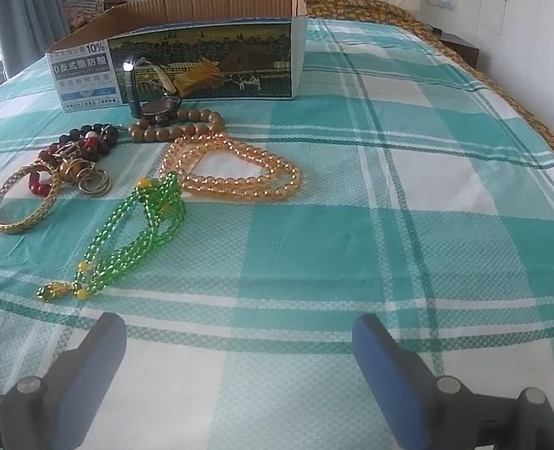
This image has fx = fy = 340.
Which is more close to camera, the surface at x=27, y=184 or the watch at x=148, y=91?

That would be the surface at x=27, y=184.

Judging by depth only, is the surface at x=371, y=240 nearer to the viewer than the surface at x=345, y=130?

yes

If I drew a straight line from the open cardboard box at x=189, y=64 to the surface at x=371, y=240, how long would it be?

Looks like 24.4cm.

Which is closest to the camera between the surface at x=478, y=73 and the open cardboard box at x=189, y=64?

The open cardboard box at x=189, y=64 sits closer.

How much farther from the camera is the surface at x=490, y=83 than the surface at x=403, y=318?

About 111.3cm.

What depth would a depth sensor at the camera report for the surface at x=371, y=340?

9.9cm or so.

